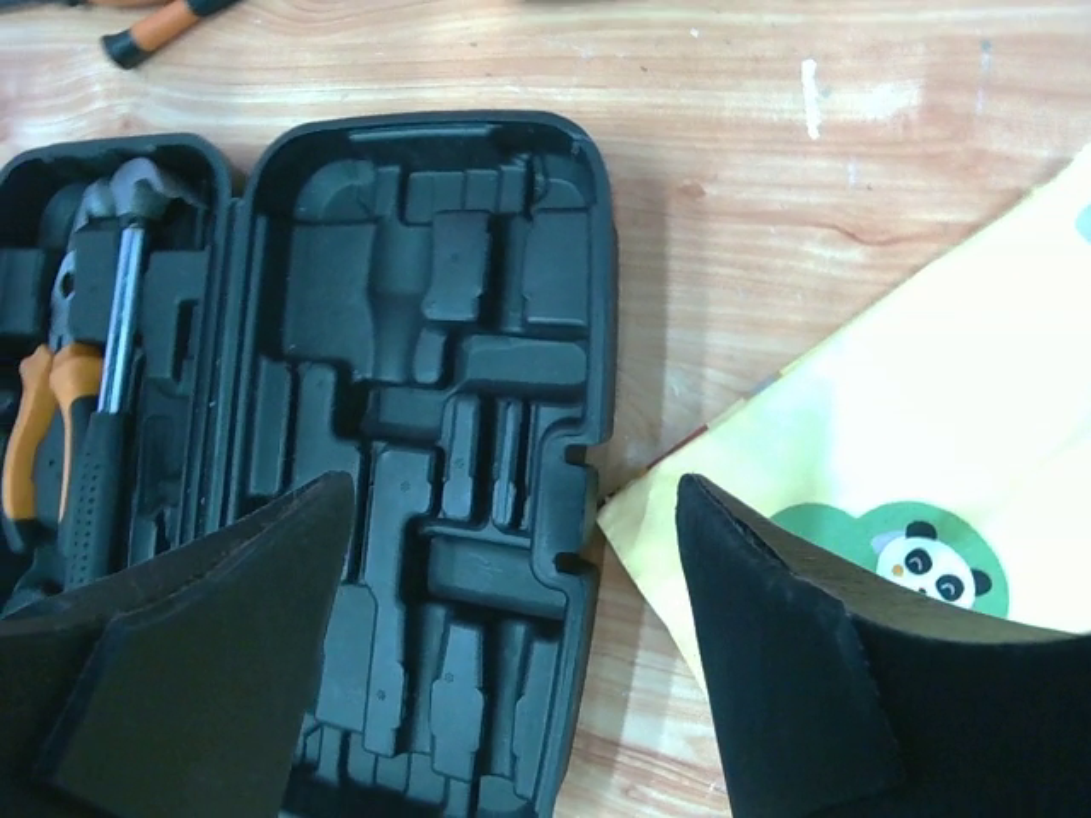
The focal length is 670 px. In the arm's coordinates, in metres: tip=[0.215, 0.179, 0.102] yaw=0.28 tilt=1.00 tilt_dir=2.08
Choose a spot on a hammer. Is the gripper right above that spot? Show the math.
Hammer: at (142, 188)
Going straight down, the gripper lands at: (577, 485)
Error right in the image ~ -0.184 m
Error up in the image ~ 0.119 m
Image right, in the arm's axes = (cos(yaw), sin(yaw)) = (cos(0.28), sin(0.28)) = (0.961, 0.276)
Image up, in the arm's axes = (-sin(yaw), cos(yaw)) = (-0.276, 0.961)
Move = error right * image right + error up * image up = -0.184 * (0.961, 0.276) + 0.119 * (-0.276, 0.961) = (-0.210, 0.064) m
New position = tip + move = (0.215, 0.179) + (-0.210, 0.064) = (0.005, 0.243) m
Length of the move = sqrt((-0.210)**2 + 0.064**2) = 0.220 m
Lined up (within 0.02 m)? 0.220 >= 0.02, so no
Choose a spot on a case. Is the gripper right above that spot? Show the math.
Case: at (392, 316)
Going straight down, the gripper lands at: (577, 485)
Error right in the image ~ -0.076 m
Error up in the image ~ 0.061 m
Image right, in the arm's axes = (cos(yaw), sin(yaw)) = (cos(0.28), sin(0.28)) = (0.961, 0.276)
Image up, in the arm's axes = (-sin(yaw), cos(yaw)) = (-0.276, 0.961)
Move = error right * image right + error up * image up = -0.076 * (0.961, 0.276) + 0.061 * (-0.276, 0.961) = (-0.090, 0.038) m
New position = tip + move = (0.215, 0.179) + (-0.090, 0.038) = (0.125, 0.217) m
Length of the move = sqrt((-0.090)**2 + 0.038**2) = 0.098 m
Lined up (within 0.02 m)? 0.098 >= 0.02, so no
